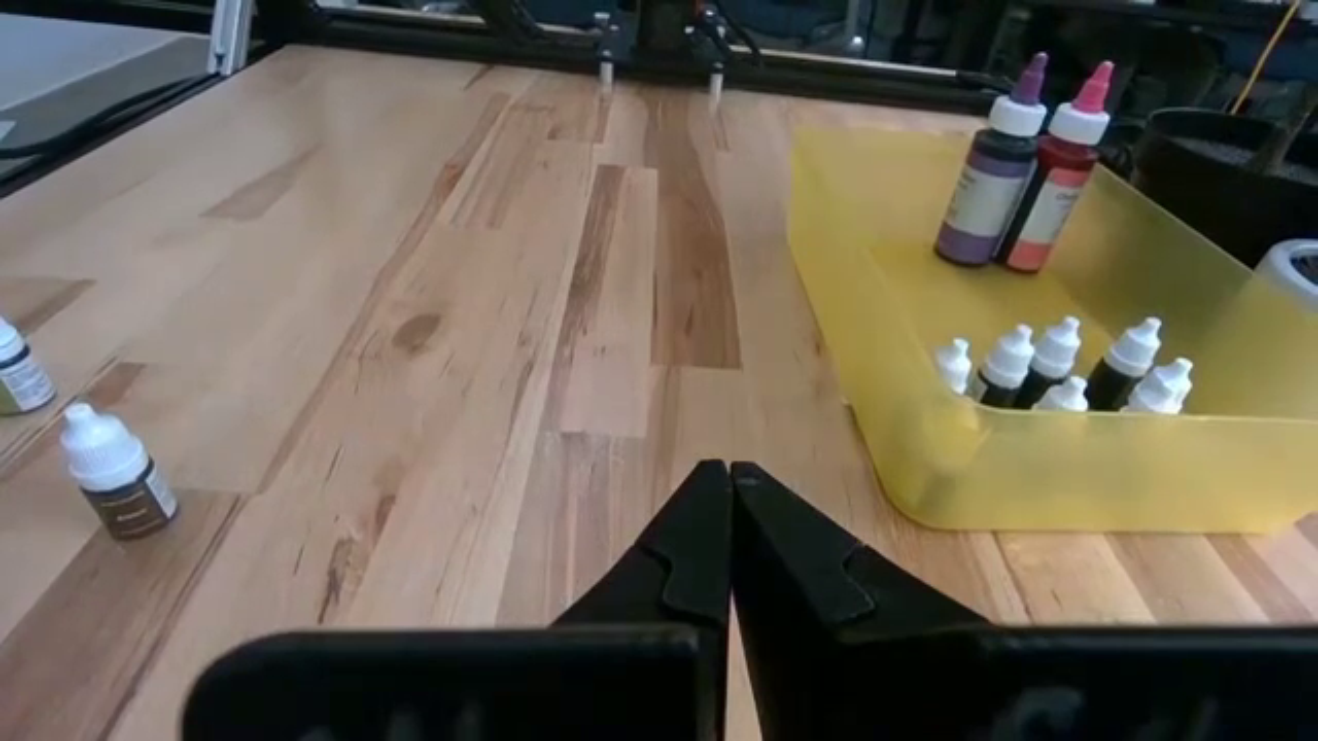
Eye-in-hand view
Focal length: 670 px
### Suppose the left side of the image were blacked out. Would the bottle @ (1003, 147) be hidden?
no

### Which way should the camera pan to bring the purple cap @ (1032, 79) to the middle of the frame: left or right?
right

